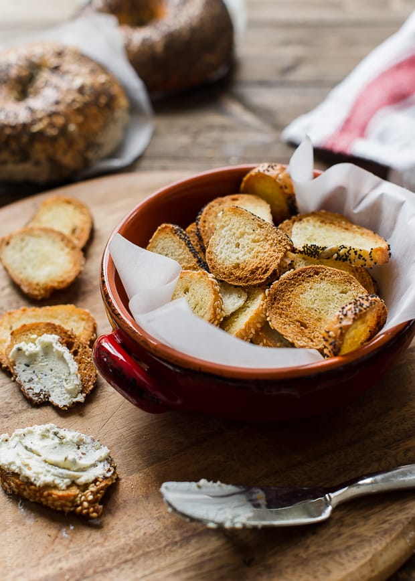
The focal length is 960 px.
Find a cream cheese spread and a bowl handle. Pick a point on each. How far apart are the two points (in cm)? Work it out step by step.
Cream cheese spread: pixel (211, 503), depth ≈ 43.0 cm
Bowl handle: pixel (129, 375), depth ≈ 45.8 cm
Difference across the image ≈ 6.7 cm
Depth difference = 45.8 - 43.0 = 2.8 cm
Straight-line distance = √(difference across the image² + depth difference²) = √(6.7² + 2.8²) = 7.3 cm
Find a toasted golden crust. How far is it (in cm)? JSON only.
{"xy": [335, 239], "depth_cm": 50.0}
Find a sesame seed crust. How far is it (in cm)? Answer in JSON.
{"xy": [354, 324], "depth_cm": 43.7}
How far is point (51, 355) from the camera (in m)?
0.52
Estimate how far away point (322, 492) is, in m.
0.45
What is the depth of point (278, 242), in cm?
49.0
